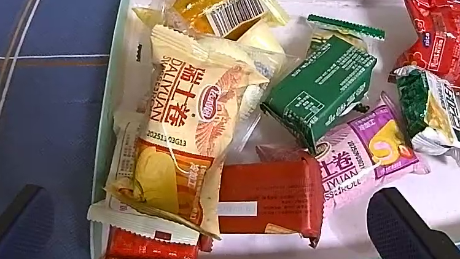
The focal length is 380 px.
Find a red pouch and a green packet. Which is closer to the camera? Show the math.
Red pouch: pixel (438, 19), depth ≈ 26.0 cm
Green packet: pixel (331, 80), depth ≈ 22.4 cm
Compare the depths: 22.4 < 26.0
Closer to the camera: green packet
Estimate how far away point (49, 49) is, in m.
0.310
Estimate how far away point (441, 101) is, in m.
0.227
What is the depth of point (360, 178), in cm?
20.8
